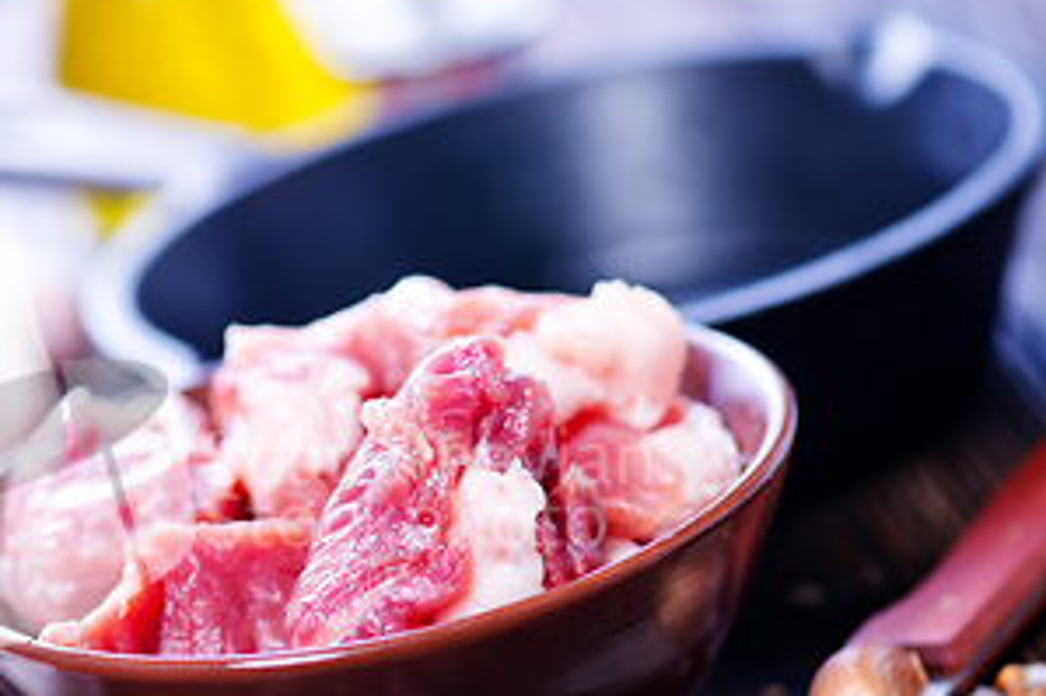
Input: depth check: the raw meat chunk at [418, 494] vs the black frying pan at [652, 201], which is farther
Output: The black frying pan.
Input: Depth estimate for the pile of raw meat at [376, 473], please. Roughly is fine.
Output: About 40 centimetres.
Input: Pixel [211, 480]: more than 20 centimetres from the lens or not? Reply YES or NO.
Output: YES.
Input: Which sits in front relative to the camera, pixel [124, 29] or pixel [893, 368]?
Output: Pixel [893, 368].
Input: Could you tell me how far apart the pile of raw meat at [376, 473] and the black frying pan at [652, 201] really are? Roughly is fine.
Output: About 24 centimetres.
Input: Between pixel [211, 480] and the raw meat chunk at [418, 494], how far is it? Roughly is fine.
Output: About 5 centimetres.
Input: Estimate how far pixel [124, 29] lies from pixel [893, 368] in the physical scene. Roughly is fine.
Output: About 30 centimetres.
